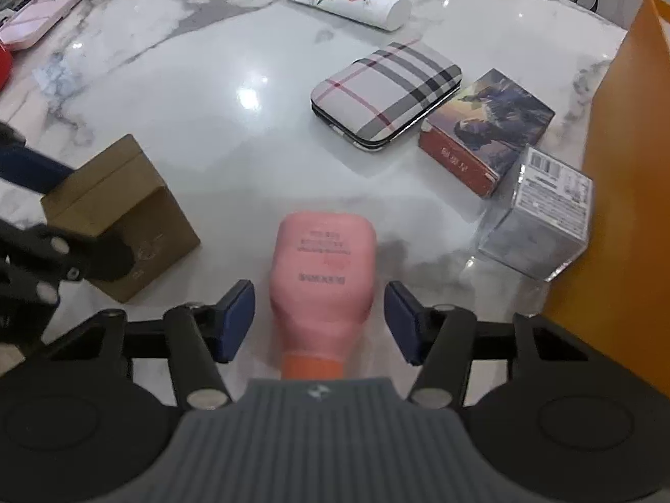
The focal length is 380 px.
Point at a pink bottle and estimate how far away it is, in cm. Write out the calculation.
Location: (322, 277)
Edges: (270, 294), (373, 298)
Apparent span = sqrt((373 - 270)^2 + (298 - 294)^2) = 103 px
Real span ≈ 3.7 cm
Depth = focal length * real span / apparent span = 380 * 3.7 / 103 = 13.7 cm
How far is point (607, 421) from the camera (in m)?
0.041
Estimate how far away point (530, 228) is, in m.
0.159
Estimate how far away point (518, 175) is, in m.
0.166
